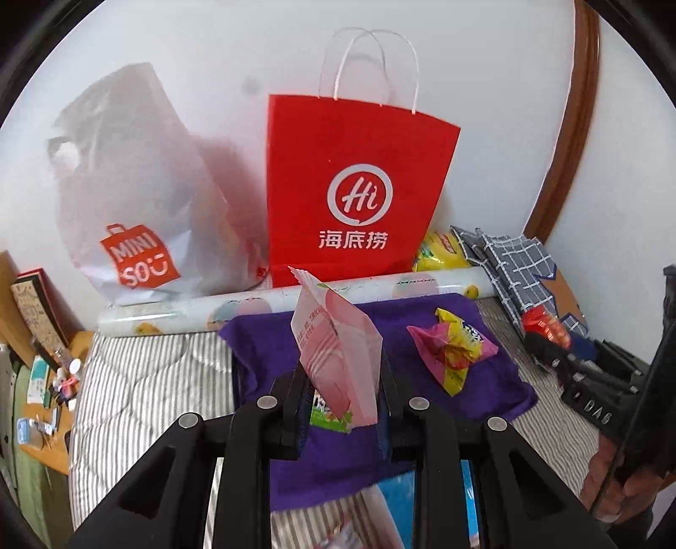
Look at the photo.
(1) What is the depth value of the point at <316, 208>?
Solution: Close to 30.7 centimeters.
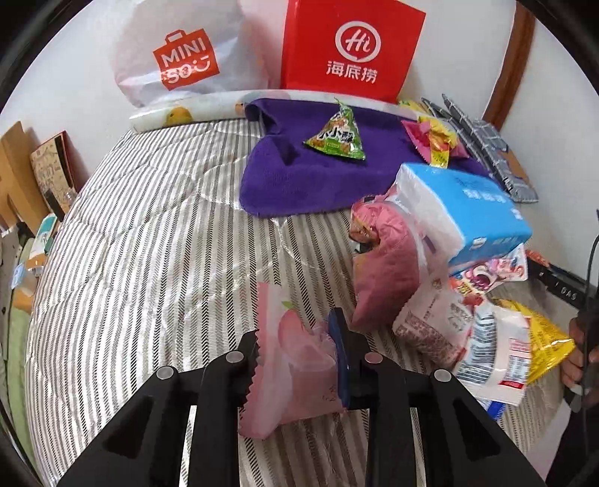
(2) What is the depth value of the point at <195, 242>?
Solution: Close to 15.5 centimeters.
